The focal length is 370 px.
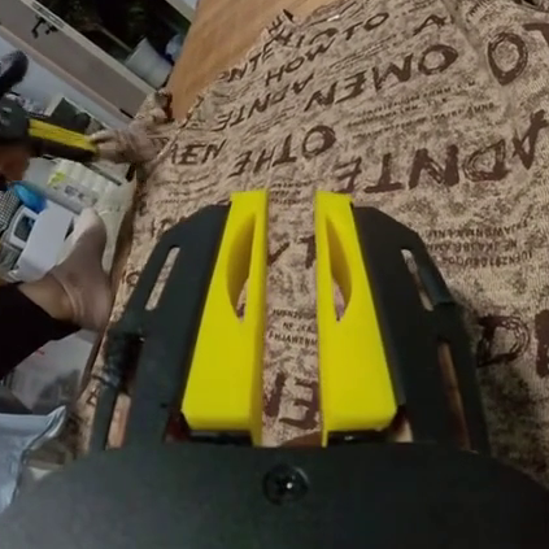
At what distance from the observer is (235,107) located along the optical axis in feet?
1.585

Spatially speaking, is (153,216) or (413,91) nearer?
(413,91)

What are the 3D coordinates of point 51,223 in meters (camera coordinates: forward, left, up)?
(2.575, 1.760, 0.340)

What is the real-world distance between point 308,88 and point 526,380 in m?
0.353

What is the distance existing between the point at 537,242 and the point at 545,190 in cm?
3.1

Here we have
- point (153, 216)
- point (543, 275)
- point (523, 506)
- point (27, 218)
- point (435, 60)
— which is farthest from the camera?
point (27, 218)

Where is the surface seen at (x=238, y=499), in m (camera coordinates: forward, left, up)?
(0.050, 0.006, -0.034)

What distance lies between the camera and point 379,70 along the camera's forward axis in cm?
30.1

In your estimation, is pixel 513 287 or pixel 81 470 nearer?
pixel 81 470

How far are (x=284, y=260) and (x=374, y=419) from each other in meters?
0.240

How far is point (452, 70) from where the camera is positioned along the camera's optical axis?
240mm

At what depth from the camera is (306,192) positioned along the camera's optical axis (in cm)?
31.3

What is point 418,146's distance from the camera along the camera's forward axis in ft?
0.799

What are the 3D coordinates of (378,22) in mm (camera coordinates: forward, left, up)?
(328, -113, 272)

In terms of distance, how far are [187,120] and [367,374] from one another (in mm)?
561

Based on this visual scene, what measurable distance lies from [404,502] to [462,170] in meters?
0.218

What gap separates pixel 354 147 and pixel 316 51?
19.2cm

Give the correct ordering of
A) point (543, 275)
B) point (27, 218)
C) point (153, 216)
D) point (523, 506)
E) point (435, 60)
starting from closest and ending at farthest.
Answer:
point (523, 506), point (543, 275), point (435, 60), point (153, 216), point (27, 218)

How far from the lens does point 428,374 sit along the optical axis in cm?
7.0

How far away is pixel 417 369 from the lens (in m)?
0.072

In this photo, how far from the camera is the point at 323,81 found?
1.168ft

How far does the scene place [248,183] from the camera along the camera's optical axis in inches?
15.05

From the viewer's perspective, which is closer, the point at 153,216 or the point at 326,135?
the point at 326,135
